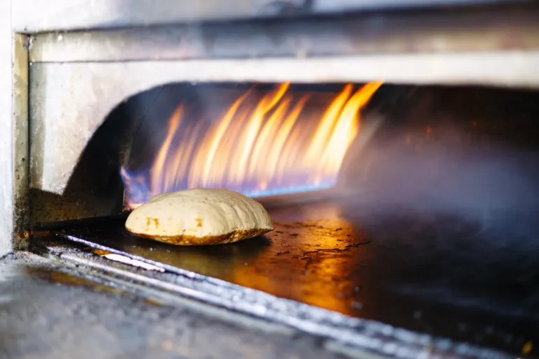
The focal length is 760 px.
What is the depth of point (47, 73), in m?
0.97
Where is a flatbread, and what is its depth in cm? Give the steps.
Location: (199, 218)
Opposite edges: (126, 221), (269, 216)
Apparent size = sqrt((269 - 126)**2 + (221 - 216)**2) = 143 px
Physical size ~ 17.5 cm
Depth = focal length * physical size / apparent size = 760 * 17.5 / 143 = 93.0 cm
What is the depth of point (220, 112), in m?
1.10
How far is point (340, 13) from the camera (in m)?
0.74
